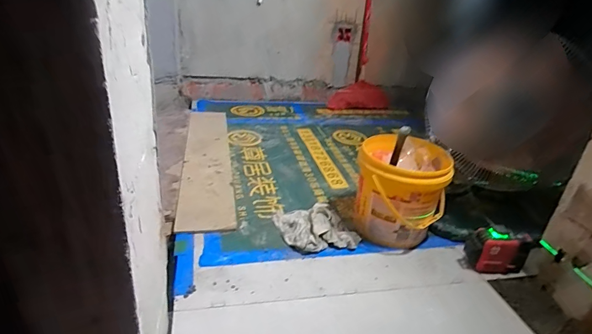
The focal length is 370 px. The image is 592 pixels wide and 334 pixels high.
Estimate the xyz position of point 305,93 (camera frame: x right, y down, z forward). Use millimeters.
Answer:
(52, -417, 2124)

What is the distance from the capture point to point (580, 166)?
0.815m

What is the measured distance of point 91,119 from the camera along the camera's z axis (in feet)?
1.126

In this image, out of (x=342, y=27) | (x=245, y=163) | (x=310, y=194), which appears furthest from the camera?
(x=342, y=27)

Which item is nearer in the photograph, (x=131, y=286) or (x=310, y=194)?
(x=131, y=286)

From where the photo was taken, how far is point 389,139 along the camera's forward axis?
1.063m

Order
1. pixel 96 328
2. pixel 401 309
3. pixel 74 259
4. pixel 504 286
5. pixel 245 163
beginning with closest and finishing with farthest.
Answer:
pixel 74 259 → pixel 96 328 → pixel 401 309 → pixel 504 286 → pixel 245 163

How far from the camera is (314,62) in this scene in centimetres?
204.5

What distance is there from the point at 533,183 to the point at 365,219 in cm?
58.6

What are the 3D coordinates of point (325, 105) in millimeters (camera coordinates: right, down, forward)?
(163, -336, 2054)

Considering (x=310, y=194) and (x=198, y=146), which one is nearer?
(x=310, y=194)

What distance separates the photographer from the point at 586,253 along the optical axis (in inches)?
32.22

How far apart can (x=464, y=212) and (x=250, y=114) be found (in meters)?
1.074

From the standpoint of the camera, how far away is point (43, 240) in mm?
391

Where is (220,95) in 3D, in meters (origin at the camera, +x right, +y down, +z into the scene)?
(-0.409, -0.385, 2.021)

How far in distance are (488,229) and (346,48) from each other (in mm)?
1375

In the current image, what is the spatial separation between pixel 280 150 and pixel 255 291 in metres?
0.760

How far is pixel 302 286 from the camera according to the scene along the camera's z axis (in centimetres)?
86.5

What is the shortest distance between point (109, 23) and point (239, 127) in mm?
1376

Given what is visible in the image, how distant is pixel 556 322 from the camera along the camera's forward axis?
82.8 centimetres

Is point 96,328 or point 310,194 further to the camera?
point 310,194

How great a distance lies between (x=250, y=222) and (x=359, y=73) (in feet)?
4.376

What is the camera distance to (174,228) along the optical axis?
0.995m
